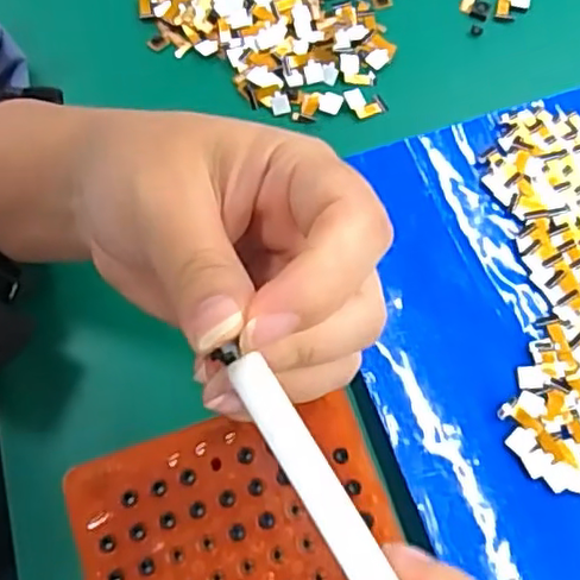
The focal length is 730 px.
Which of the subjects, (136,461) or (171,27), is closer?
(136,461)

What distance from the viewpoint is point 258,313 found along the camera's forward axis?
150 millimetres

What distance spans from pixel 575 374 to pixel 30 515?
0.21 meters

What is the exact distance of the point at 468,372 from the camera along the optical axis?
29.5cm

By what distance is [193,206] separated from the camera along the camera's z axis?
6.91 inches

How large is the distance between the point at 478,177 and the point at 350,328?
6.78 inches

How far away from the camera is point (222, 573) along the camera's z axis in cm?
20.1

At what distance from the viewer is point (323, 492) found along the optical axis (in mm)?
152

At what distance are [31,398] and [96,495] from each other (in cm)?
9.3

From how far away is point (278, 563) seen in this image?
0.667 ft

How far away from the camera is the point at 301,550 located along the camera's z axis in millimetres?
205

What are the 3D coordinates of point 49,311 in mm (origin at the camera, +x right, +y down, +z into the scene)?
(-98, 8, 293)

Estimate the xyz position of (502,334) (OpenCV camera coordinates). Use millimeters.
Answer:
(85, 17, 301)

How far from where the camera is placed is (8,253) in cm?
26.2

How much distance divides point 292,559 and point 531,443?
121 mm

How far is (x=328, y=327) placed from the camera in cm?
17.2

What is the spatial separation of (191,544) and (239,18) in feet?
0.80

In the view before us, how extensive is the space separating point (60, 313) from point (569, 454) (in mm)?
206

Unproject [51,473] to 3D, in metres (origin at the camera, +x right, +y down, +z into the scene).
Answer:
(-0.091, 0.069, 0.281)
